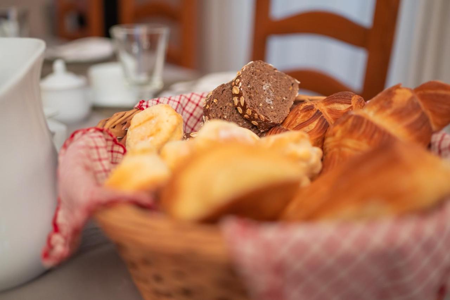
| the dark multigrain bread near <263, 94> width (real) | 6.5 centimeters. |
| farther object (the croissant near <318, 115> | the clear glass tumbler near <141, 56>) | The clear glass tumbler. |
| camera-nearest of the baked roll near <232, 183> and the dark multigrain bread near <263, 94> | The baked roll. |
